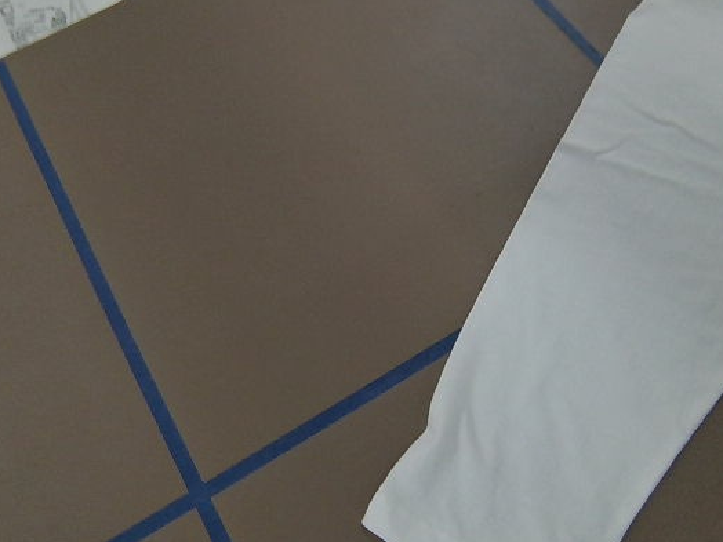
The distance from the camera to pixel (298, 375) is 0.410 m.
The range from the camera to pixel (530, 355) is 0.404 m.
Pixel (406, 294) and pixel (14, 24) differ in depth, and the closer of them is pixel (406, 294).
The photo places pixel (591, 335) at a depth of 0.406 m.
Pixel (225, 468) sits 0.391 m from the camera.
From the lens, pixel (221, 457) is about 0.393 m away.
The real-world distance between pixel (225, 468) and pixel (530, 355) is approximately 0.202 m.
